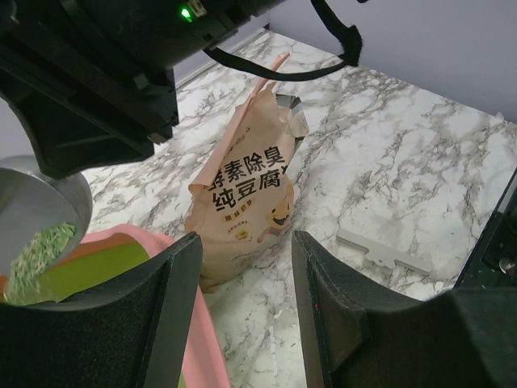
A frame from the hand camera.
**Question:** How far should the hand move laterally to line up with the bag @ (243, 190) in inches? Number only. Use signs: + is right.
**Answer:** -0.5

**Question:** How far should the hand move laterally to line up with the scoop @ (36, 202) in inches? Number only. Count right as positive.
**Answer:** -6.4

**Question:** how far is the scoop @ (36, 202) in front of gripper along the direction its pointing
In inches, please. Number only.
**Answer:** 2.7

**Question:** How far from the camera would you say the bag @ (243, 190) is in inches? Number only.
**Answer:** 15.0

